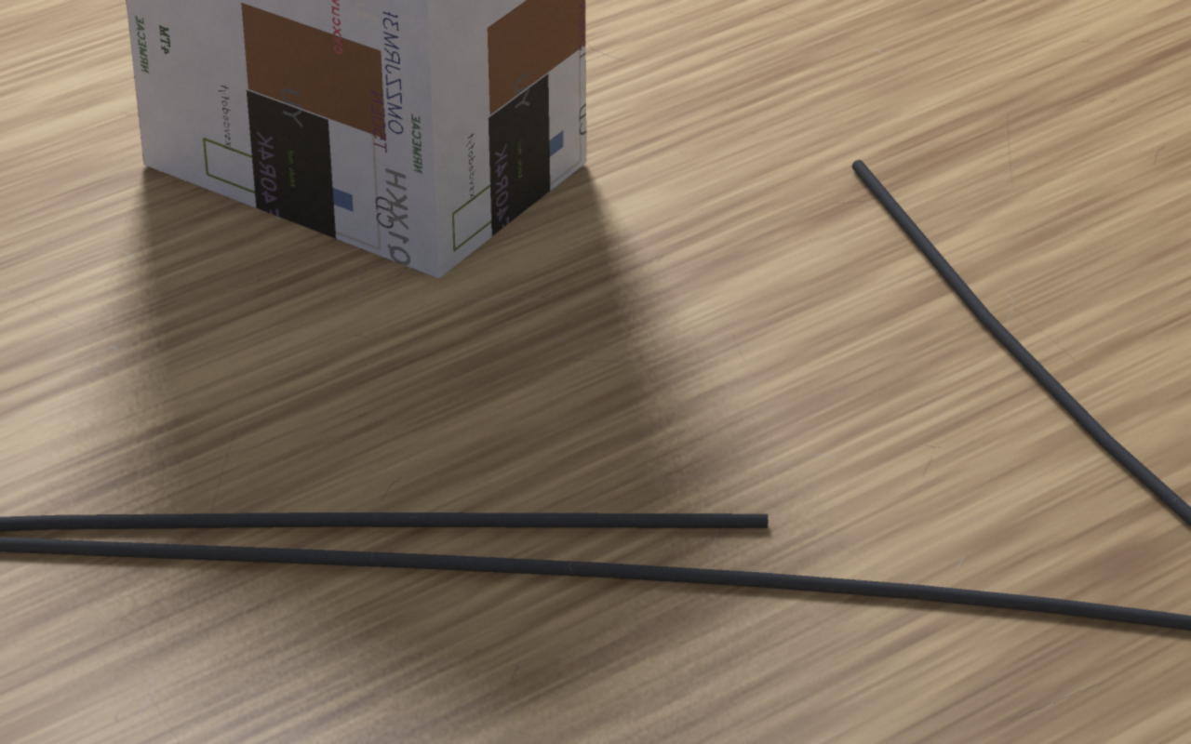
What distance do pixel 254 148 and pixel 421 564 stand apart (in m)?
0.14

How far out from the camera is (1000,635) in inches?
23.56

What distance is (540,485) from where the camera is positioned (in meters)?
0.64

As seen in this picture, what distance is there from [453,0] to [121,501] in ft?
0.43

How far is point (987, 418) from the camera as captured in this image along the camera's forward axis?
0.66m

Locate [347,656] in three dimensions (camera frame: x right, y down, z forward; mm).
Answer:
(-48, 56, 594)

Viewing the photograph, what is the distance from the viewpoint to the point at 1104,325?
68.4 centimetres

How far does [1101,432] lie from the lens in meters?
0.65

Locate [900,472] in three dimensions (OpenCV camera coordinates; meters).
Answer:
(0.064, 0.021, 0.641)

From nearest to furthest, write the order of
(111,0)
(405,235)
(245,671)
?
(245,671), (405,235), (111,0)

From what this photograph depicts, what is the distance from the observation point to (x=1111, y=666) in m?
0.59

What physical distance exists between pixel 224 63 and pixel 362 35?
1.82 inches

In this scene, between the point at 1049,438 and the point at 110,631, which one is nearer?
the point at 110,631

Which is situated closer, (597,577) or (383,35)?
(597,577)

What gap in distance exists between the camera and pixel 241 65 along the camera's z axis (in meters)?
0.70

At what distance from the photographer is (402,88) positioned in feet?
2.21

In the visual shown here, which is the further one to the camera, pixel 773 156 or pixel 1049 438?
pixel 773 156

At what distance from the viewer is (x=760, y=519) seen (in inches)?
24.56

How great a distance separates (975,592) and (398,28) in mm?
179

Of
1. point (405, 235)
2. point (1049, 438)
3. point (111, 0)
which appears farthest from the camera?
point (111, 0)

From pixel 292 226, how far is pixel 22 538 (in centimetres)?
12.5

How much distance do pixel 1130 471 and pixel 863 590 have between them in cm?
7.1

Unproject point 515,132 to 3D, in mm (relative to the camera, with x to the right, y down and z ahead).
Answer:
(-19, -56, 707)
